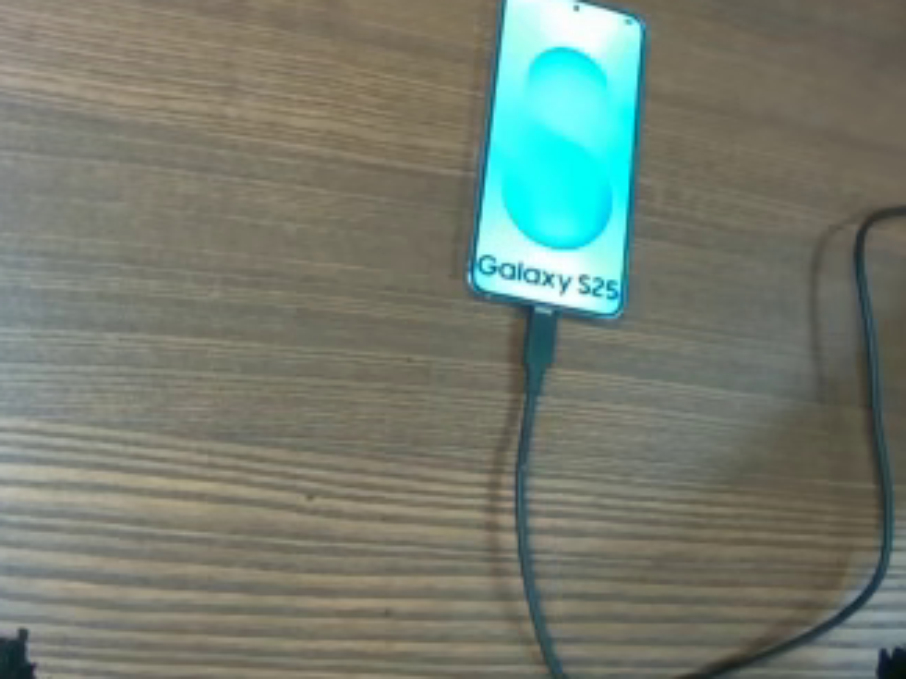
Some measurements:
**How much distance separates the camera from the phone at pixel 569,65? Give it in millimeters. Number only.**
400

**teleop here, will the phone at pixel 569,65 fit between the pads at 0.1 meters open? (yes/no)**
yes

